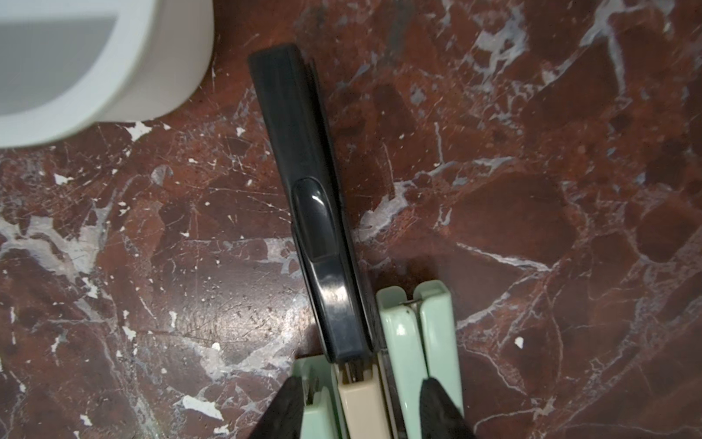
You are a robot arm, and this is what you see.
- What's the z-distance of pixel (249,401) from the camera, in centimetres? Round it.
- Around 19 cm.
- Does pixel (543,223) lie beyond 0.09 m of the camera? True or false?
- True.
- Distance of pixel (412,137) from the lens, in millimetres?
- Around 155 mm.
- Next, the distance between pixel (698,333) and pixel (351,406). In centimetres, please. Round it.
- Around 22 cm.
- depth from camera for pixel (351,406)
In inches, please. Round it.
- Around 6 in.
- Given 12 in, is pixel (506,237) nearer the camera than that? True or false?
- True.
